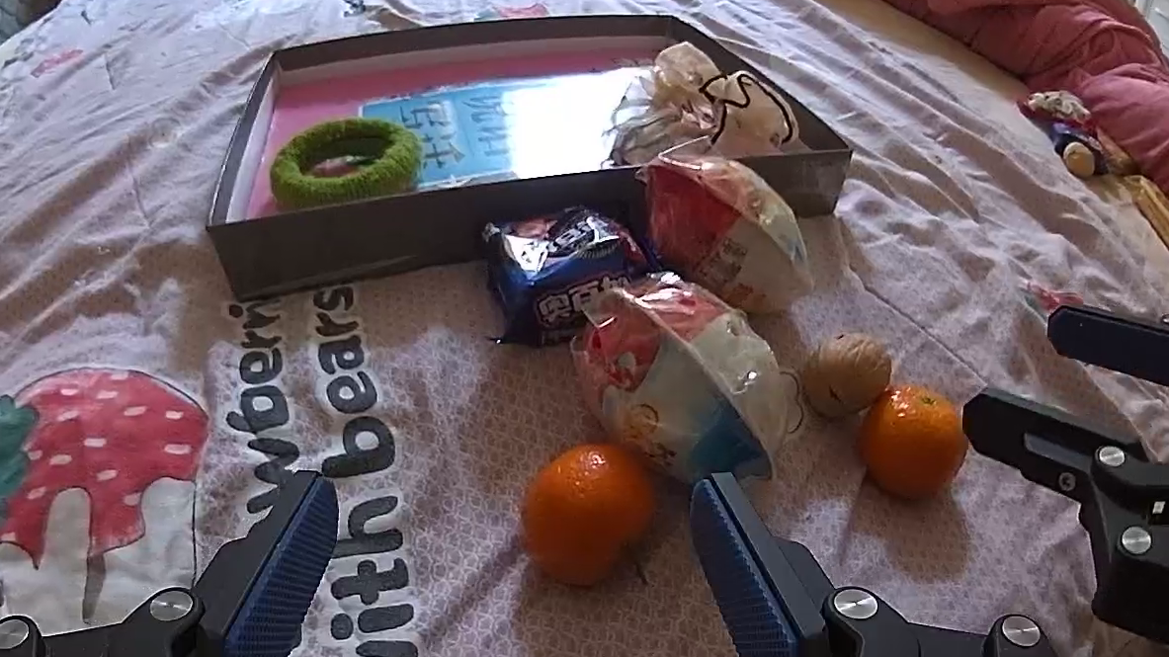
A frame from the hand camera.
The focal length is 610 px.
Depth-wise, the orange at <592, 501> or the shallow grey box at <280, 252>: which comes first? The orange
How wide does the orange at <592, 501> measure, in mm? 38 millimeters
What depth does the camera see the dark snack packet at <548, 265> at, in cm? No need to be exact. 20 centimeters
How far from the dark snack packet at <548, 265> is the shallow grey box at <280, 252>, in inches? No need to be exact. 4 inches
